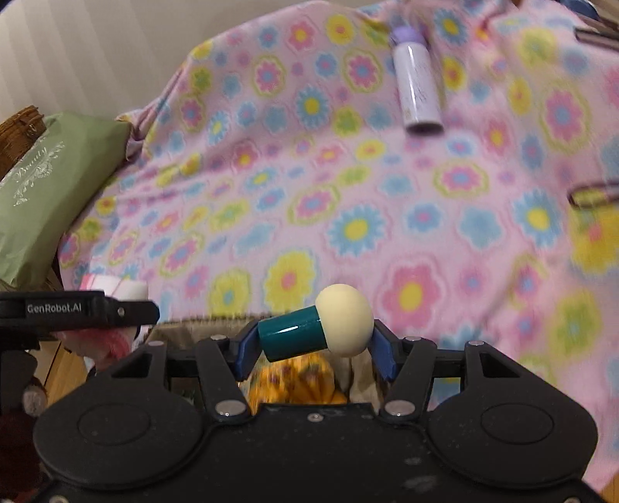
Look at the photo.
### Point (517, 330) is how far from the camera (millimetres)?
171 millimetres

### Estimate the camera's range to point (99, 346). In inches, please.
5.6 inches

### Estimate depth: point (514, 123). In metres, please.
0.249 metres

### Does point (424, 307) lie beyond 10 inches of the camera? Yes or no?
no

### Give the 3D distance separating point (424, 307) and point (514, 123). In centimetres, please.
23.9 centimetres

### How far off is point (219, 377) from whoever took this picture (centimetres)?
6.8 centimetres

